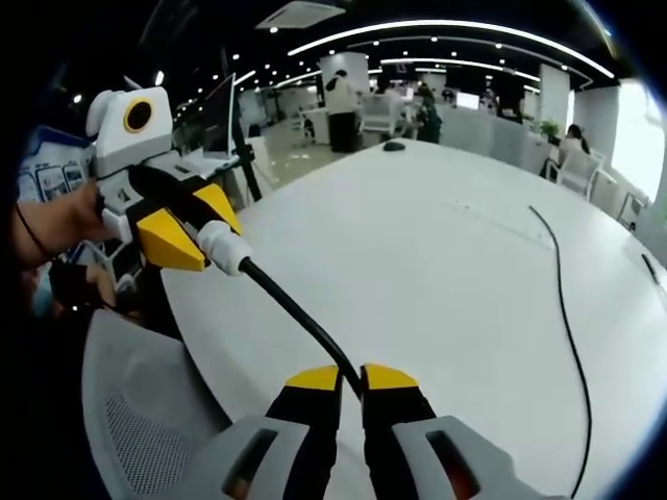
Where along the depth axis is point (335, 285), counting from the camera (mm)? No need to be exact. Leave out the unit.
=> 334
Report the depth value at point (442, 338). Answer in mm. No need to be exact. Leave out the unit.
=> 247
Which would the camera see as farther away: point (409, 78) or point (480, 345)?
=> point (409, 78)
